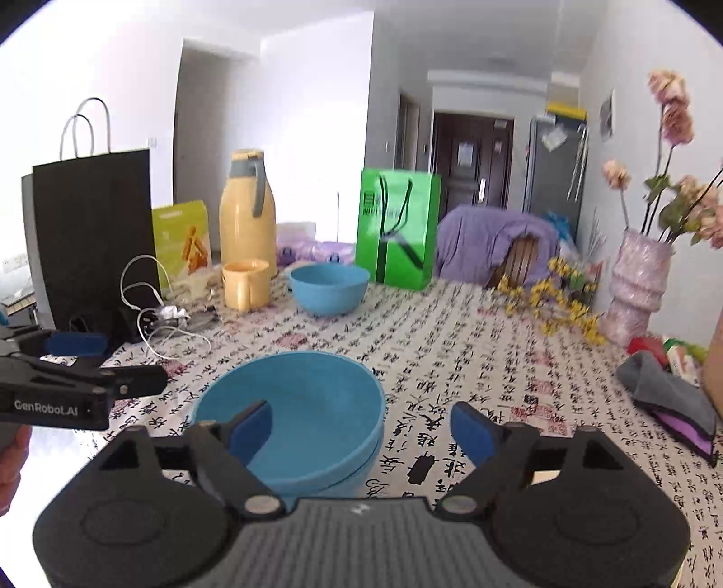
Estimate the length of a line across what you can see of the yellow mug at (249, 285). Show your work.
Actual span ≈ 8.8 cm
Edges: (223, 288), (270, 283)
Apparent span = sqrt((270 - 223)^2 + (288 - 283)^2) = 47 px
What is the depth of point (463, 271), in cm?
127.8
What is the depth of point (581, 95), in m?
2.222
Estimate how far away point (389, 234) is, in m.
0.730
